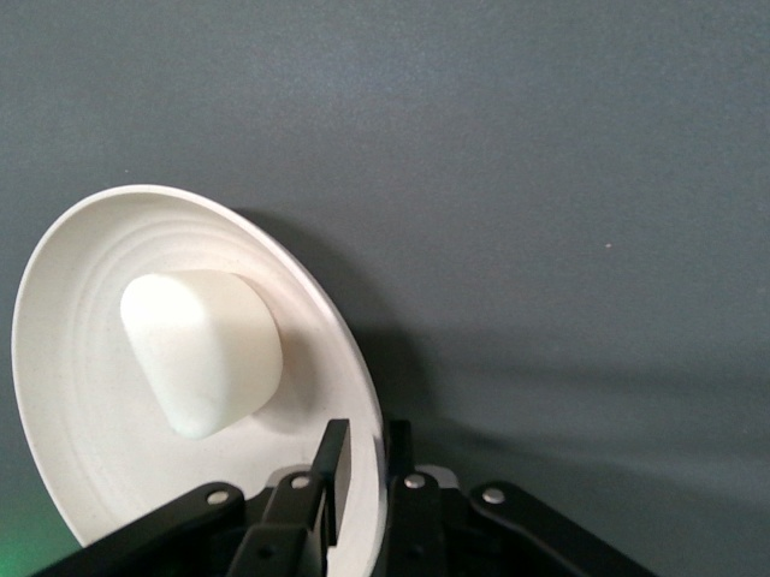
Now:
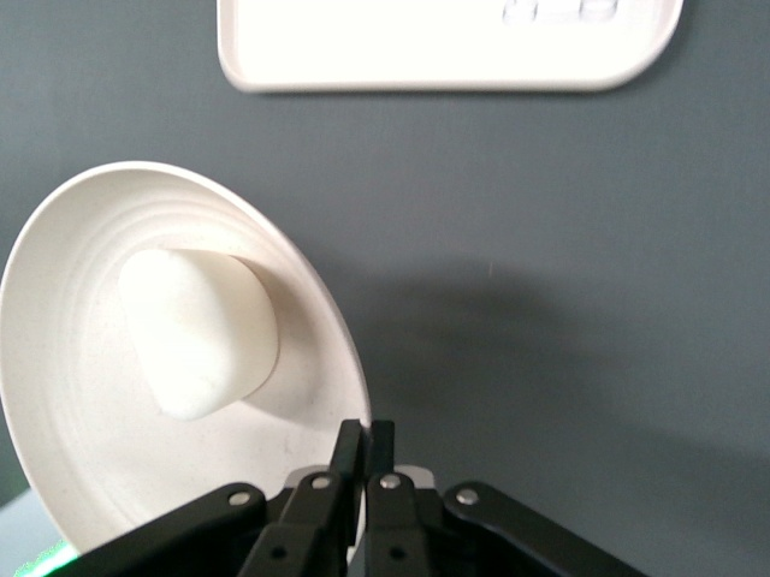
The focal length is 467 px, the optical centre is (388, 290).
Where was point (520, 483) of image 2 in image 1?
[497, 284]
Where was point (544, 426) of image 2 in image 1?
[522, 135]
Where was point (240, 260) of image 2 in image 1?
moved
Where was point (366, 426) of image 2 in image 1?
on the gripper
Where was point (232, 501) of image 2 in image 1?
on the gripper
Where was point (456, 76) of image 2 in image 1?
out of view
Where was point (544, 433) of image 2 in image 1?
[525, 151]
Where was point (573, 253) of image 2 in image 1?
out of view
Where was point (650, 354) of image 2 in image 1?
out of view
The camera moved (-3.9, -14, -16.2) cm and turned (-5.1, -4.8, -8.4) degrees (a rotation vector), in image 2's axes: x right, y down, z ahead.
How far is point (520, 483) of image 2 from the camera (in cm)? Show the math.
In image 1: (497, 284)
Lens distortion: small
Corrected for the turn = (497, 284) rotated by (5.1, 4.8, 8.4) degrees = (542, 261)
Disparity in y = 261 − 483 = -222 px
Pixels from centre = 261 − 290 = -29 px
Depth = (focal length × move down − pixels from centre × move ahead) ÷ disparity = (467 × (-14) − (-29) × (-16.2)) ÷ (-222) = (-6538 − 469.8) ÷ (-222) = -7007.8 ÷ (-222) = 31.6 cm
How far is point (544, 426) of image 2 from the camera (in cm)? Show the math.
In image 1: (522, 135)
Lens distortion: small
Corrected for the turn = (522, 135) rotated by (5.1, 4.8, 8.4) degrees = (597, 108)
Disparity in y = 108 − 426 = -318 px
Pixels from centre = 108 − 290 = -182 px
Depth = (focal length × move down − pixels from centre × move ahead) ÷ disparity = (467 × (-14) − (-182) × (-16.2)) ÷ (-318) = (-6538 − 2948.4) ÷ (-318) = -9486.4 ÷ (-318) = 29.8 cm
